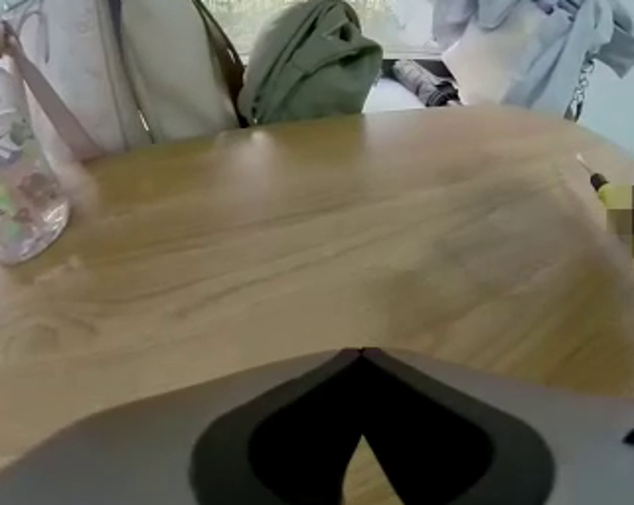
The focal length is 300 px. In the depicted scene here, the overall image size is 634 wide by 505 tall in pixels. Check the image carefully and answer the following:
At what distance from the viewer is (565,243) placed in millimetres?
202

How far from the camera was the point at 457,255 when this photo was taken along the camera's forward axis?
198 mm

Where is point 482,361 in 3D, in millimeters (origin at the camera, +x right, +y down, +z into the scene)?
(90, 64, 149)

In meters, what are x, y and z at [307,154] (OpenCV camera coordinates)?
(-0.011, -0.096, 0.284)

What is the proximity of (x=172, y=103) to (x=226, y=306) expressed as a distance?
254mm

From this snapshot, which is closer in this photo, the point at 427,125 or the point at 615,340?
the point at 615,340

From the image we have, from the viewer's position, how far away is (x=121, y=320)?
0.167m

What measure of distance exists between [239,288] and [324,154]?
0.165 m

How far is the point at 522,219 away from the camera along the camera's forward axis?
0.726 ft

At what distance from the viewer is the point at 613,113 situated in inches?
24.74

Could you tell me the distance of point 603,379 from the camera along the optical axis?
5.09 inches

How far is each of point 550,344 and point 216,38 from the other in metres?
0.423

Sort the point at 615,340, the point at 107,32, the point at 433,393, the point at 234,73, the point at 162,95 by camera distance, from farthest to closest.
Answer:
the point at 234,73, the point at 162,95, the point at 107,32, the point at 615,340, the point at 433,393

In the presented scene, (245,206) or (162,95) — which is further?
(162,95)

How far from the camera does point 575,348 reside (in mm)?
145

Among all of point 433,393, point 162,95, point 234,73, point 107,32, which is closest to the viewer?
point 433,393

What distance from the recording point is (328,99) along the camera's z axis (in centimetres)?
32.0

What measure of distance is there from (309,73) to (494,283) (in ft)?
0.918

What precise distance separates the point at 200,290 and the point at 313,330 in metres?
0.073

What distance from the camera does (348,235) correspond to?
0.697ft

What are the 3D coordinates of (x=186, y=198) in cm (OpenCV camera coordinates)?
(-10.9, -4.3, 23.9)

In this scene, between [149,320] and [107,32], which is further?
[107,32]

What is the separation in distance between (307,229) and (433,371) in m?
0.145
